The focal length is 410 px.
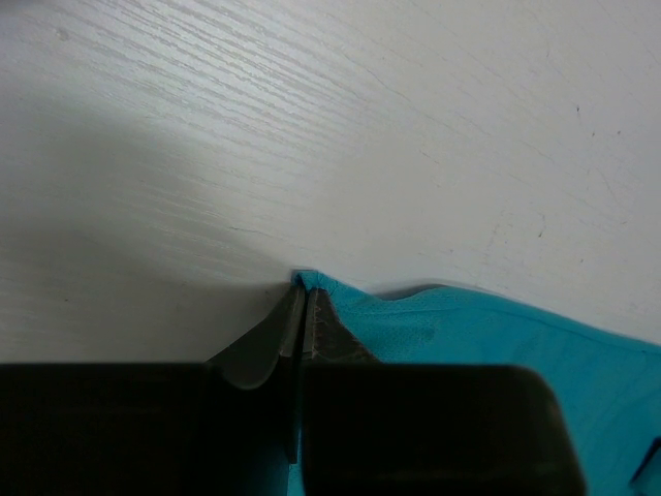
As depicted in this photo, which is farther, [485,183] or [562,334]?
[562,334]

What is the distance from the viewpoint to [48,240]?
113mm

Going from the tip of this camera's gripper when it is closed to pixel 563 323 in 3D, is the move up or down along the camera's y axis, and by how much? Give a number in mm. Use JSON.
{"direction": "down", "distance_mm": 25}

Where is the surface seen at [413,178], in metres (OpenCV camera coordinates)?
(0.036, -0.029, 0.160)

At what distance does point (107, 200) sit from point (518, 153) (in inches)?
6.49

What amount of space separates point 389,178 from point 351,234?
1.02 inches

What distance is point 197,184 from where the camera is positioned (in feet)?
0.414

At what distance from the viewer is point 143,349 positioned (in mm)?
134

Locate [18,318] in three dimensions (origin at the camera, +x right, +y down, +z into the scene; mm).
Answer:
(-88, 19, 116)

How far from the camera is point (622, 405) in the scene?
29.5 cm

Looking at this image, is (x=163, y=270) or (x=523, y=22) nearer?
(x=163, y=270)

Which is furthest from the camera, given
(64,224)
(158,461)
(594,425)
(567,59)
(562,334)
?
(594,425)

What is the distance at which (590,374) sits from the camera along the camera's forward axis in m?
0.263

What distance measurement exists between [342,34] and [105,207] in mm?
92

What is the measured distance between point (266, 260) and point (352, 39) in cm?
8.0

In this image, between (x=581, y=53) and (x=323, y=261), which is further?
(x=581, y=53)

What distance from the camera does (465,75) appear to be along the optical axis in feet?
0.511

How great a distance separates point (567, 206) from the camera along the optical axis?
204 mm

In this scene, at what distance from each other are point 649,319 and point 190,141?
0.314 m

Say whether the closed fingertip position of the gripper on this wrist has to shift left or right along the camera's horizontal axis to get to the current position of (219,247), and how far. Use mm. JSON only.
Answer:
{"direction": "left", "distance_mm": 29}

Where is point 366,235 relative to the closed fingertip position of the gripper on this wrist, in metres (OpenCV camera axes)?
(0.022, -0.023, 0.009)

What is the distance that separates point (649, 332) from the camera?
27.9 cm

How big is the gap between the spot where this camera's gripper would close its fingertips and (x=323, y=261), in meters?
0.015

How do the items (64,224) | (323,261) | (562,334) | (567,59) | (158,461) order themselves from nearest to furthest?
(158,461), (64,224), (323,261), (567,59), (562,334)

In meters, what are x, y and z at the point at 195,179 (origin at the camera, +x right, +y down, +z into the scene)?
(-0.039, -0.023, 0.126)

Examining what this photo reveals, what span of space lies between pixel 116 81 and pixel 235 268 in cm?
6.6

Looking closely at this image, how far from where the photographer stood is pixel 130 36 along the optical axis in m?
0.108
